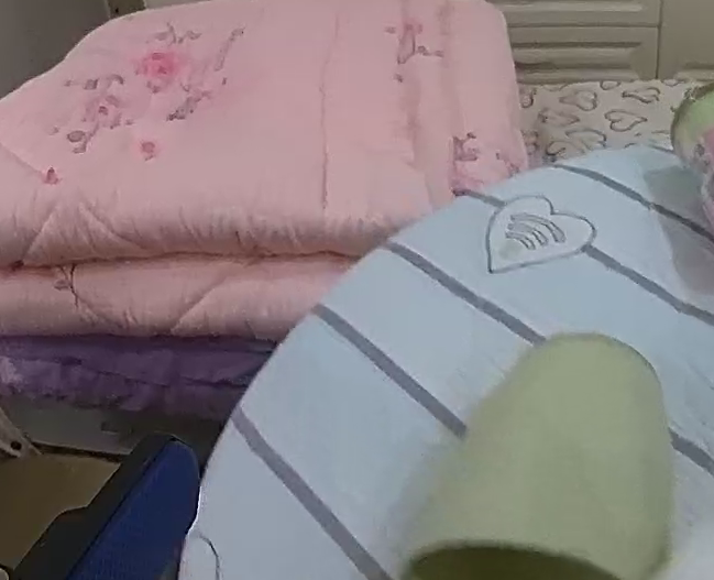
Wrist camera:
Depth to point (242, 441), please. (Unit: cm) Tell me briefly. Somewhere near 29.5 centimetres.
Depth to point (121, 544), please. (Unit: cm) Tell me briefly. Somewhere near 8.9 centimetres.
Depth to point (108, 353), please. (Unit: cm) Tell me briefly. Somewhere near 91.7 centimetres.
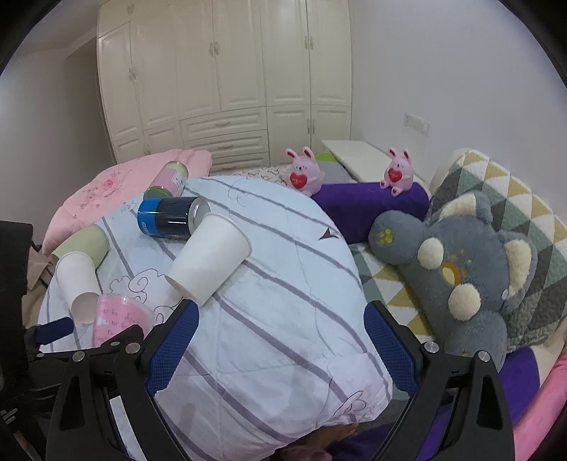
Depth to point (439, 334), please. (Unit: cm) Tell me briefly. Somewhere near 44.0 centimetres.
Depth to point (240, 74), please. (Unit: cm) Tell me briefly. Somewhere near 140.6 centimetres.
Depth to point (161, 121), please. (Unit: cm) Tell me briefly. Somewhere near 155.0 centimetres.
